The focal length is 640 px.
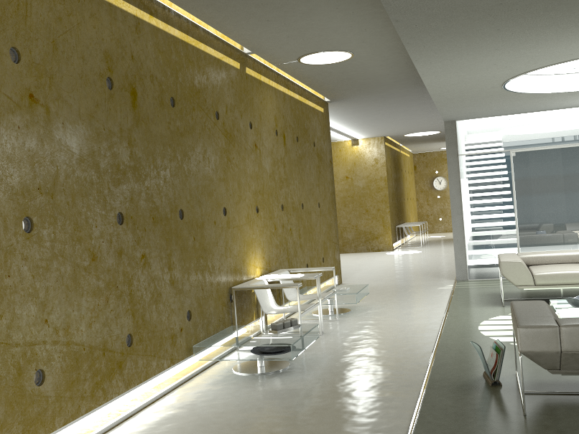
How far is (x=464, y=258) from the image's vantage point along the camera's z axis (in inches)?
424

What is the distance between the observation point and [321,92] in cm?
1050

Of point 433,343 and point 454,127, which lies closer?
point 433,343

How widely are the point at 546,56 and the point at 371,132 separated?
10.9 m

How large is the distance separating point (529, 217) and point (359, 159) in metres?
8.40

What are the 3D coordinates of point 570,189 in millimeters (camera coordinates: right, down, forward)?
(4482, -449, 10232)

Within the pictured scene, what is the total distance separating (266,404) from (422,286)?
6.17m

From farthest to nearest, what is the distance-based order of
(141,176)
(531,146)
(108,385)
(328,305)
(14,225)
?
(531,146) > (328,305) > (141,176) > (108,385) > (14,225)

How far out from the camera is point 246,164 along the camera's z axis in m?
7.31

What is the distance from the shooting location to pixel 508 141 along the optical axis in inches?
414

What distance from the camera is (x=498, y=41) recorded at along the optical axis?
212 inches

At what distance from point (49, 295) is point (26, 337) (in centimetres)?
31

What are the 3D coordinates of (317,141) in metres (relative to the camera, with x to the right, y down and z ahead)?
(0.46, -1.26, 10.60)

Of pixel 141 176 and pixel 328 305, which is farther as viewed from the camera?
pixel 328 305

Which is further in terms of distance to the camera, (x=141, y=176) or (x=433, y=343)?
(x=433, y=343)

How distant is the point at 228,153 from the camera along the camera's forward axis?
6803mm

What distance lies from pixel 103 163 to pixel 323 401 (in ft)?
7.69

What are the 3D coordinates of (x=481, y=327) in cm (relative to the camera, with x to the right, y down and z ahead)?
(206, 118, 686)

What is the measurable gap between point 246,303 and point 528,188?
5730 mm

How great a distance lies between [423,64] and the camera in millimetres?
6082

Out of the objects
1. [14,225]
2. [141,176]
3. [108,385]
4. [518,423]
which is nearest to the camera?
[14,225]

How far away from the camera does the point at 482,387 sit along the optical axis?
187 inches

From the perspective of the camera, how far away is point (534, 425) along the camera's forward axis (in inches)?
154
